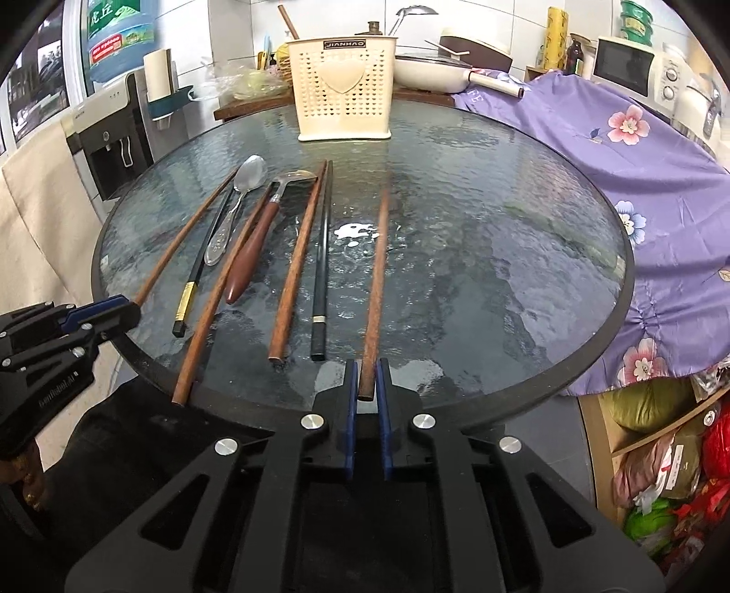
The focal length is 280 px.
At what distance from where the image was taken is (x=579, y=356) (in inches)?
5.30

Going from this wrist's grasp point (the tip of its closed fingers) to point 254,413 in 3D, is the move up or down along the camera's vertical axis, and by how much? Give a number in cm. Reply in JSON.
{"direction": "down", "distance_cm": 2.1}

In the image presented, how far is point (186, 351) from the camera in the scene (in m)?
0.140

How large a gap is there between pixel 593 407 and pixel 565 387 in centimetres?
98.2

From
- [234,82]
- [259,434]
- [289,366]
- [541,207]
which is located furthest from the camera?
[234,82]

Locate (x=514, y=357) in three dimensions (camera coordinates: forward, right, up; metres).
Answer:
(0.139, 0.085, -0.036)

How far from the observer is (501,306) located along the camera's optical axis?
16.3 centimetres

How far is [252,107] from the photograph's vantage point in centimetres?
72.1

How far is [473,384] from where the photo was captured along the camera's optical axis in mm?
130

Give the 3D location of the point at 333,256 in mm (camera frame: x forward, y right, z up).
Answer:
(192, -22, 26)

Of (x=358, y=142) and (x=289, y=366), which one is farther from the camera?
(x=358, y=142)

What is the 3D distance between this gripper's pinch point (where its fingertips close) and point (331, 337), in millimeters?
31

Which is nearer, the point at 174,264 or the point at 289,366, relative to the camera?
the point at 289,366

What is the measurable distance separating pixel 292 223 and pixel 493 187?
0.712 ft

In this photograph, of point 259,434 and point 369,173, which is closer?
point 259,434

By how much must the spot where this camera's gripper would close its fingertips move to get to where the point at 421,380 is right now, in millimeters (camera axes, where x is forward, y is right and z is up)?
(4, 27, -6)

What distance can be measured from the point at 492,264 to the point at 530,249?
0.049 m

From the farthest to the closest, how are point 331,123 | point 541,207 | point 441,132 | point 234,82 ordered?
point 234,82
point 441,132
point 331,123
point 541,207

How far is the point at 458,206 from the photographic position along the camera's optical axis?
24.0 centimetres

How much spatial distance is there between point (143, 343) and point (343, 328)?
136 millimetres

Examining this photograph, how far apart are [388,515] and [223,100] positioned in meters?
1.143

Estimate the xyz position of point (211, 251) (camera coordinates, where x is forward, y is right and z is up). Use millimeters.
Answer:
(194, -119, 33)

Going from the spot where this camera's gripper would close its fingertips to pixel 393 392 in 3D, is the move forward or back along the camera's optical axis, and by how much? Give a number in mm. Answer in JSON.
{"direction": "back", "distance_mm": 36}

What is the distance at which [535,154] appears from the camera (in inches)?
14.96

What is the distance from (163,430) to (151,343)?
7.1cm

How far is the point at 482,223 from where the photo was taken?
8.76 inches

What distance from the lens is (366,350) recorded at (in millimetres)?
143
